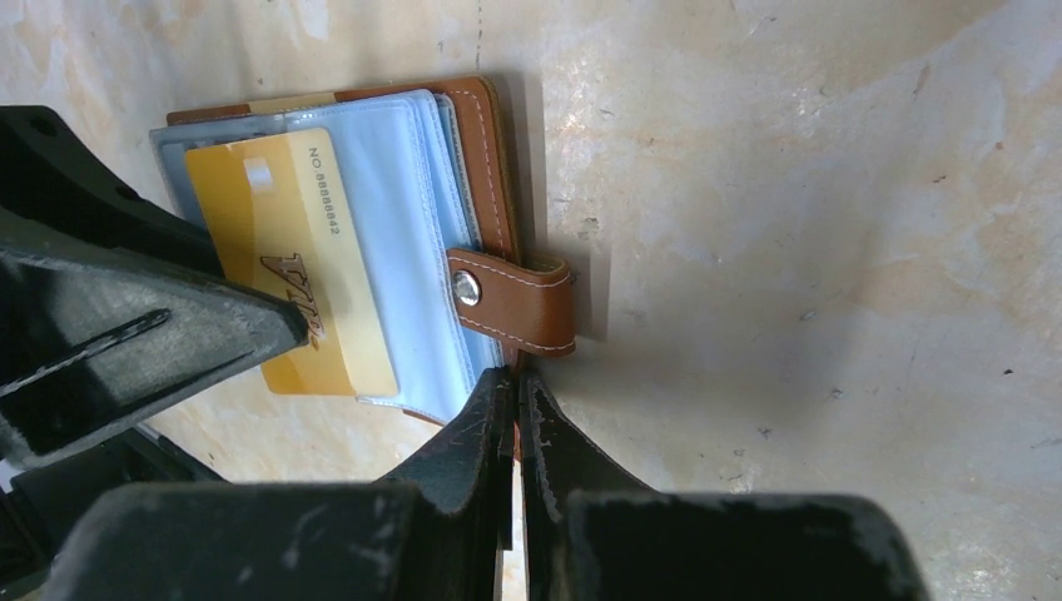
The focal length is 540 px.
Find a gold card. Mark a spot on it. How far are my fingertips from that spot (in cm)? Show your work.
Where the fingertips would meet: at (516, 379), depth ~ 14.9 cm
Gold card: at (267, 182), depth ~ 15.8 cm
Ahead = object depth - fingertip depth = 15.8 - 14.9 = 0.9 cm
Right of the fingertips ~ -7.4 cm
Down from the fingertips ~ -5.6 cm
Straight-line distance = sqrt(ahead**2 + right**2 + down**2) = sqrt(0.9**2 + (-7.4)**2 + (-5.6)**2) = 9.3 cm
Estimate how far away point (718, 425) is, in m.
0.124
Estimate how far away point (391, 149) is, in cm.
13.3
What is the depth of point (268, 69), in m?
0.169
